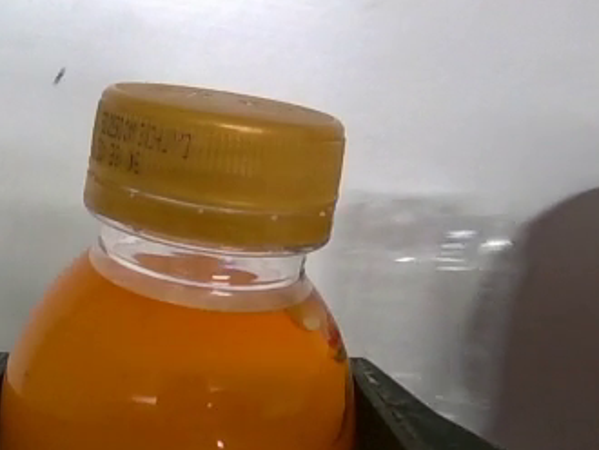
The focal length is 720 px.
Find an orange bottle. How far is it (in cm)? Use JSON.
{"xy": [175, 418], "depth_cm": 10.2}
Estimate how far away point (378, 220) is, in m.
0.330
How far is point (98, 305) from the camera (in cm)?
11.1
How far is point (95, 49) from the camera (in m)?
0.288
